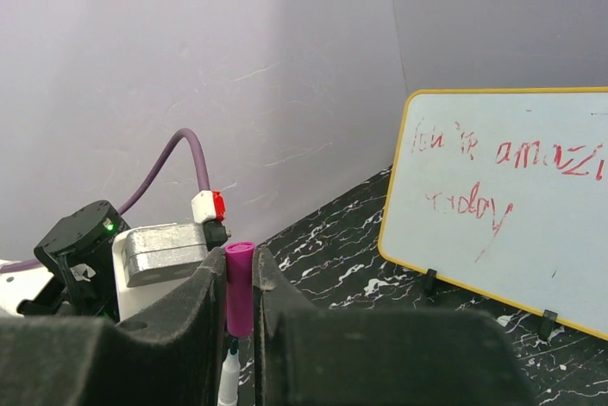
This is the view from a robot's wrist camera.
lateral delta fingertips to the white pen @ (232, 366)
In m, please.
Left 0.009 metres.
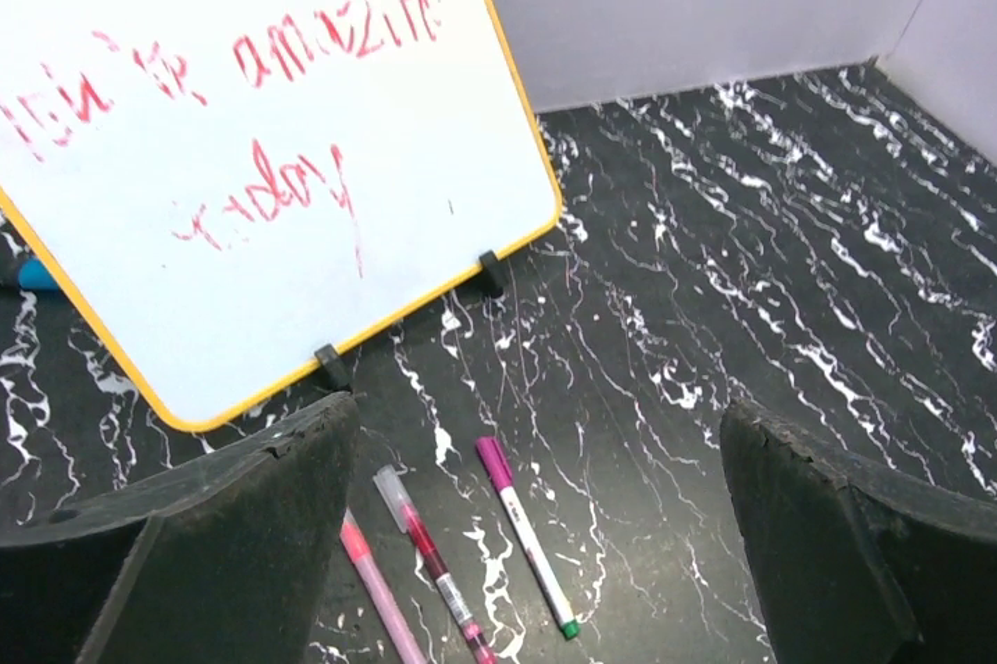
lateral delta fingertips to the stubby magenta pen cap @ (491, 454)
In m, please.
Left 0.037 metres.
